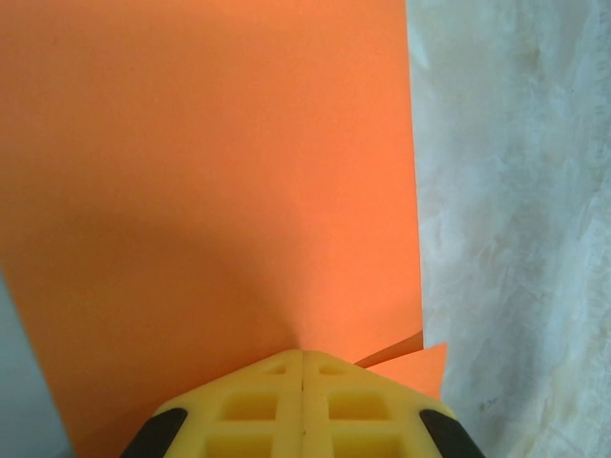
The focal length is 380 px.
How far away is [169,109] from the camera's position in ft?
0.231

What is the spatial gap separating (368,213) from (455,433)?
0.202 feet

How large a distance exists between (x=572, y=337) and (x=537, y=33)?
0.177 meters

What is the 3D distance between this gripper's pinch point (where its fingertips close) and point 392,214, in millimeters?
52

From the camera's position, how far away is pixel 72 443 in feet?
0.218

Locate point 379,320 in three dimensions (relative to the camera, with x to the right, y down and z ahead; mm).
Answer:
(24, 27, 114)

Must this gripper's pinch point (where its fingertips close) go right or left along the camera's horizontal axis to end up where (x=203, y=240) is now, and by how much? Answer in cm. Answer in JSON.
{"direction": "left", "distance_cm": 2.0}

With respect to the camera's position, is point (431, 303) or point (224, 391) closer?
point (224, 391)

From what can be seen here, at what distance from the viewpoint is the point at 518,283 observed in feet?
0.570

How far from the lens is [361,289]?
0.108 metres

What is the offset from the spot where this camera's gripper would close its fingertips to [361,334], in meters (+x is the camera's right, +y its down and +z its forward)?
(0.017, -0.004, 0.016)

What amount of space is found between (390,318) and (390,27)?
8.6 centimetres

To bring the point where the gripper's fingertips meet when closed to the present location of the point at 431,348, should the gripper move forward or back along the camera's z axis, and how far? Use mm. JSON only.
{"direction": "forward", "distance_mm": 40}

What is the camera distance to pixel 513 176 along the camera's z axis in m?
0.161

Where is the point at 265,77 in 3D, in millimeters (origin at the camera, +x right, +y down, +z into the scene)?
(-7, -34, 83)

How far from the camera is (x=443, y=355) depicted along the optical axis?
13.9cm

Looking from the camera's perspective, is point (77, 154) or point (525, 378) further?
point (525, 378)

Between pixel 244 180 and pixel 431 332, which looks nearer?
pixel 244 180

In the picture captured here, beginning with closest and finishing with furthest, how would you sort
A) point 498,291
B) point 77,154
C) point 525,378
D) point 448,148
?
point 77,154
point 448,148
point 498,291
point 525,378

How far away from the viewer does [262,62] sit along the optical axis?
8.2cm

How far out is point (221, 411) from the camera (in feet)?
0.222

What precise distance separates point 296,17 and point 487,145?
96 millimetres

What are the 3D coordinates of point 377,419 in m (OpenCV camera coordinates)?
(0.015, 0.035, 0.071)

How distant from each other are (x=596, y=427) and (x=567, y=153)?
22.1 cm

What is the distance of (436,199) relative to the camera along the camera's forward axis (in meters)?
0.128

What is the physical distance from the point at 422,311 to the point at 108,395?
0.320 feet

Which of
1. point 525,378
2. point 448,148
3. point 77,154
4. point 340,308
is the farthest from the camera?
point 525,378
